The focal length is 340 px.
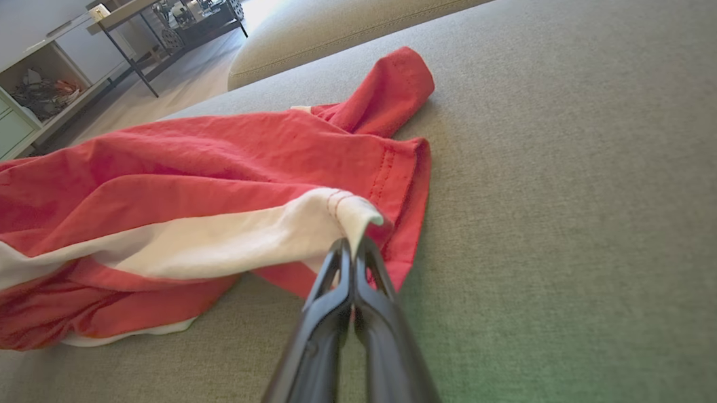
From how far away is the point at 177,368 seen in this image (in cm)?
15.8

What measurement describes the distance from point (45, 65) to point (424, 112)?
2920 millimetres

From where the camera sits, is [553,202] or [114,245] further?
[114,245]

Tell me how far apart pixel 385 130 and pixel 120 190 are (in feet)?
0.515

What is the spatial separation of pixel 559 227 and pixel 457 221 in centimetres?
4.2

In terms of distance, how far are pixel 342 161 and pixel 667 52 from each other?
195mm

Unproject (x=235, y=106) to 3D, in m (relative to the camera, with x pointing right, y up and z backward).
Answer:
(-0.134, 0.103, -0.367)

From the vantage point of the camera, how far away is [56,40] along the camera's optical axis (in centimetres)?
201.0

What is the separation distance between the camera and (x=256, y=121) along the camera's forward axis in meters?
0.205

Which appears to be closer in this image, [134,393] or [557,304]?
[557,304]

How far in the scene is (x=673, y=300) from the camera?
0.366 ft

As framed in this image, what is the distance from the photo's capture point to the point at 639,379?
102 millimetres

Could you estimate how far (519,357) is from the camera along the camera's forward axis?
0.381ft

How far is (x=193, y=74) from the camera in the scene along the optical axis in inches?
82.11

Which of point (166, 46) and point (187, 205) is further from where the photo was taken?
point (166, 46)

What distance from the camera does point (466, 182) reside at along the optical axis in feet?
0.567

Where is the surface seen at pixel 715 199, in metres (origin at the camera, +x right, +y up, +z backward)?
(0.139, 0.001, -0.128)

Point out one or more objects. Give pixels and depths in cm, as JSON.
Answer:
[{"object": "shorts", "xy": [185, 191], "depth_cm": 17.3}]
